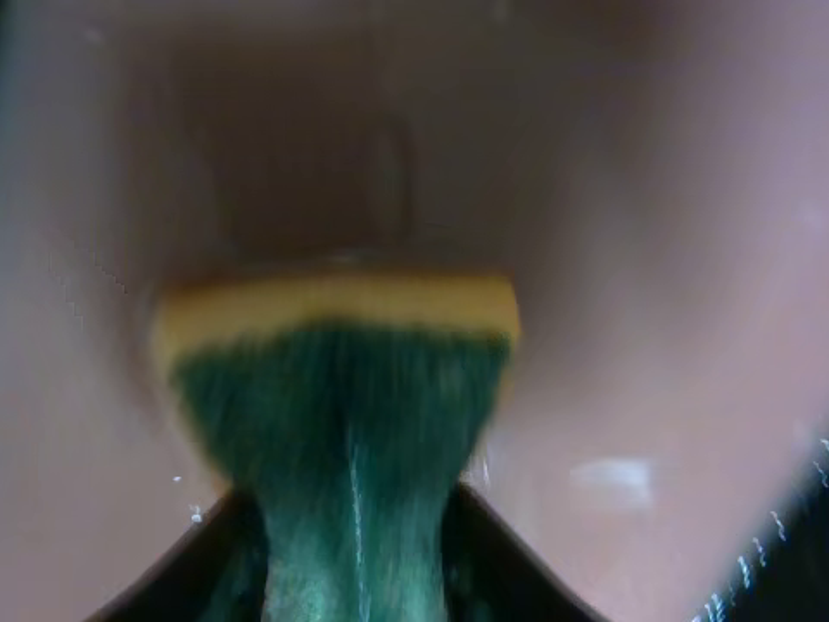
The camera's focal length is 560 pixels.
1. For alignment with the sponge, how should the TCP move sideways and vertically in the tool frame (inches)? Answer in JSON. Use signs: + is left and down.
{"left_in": 0.1, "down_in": -1.0}
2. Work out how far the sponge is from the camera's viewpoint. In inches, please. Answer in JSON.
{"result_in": 3.4}
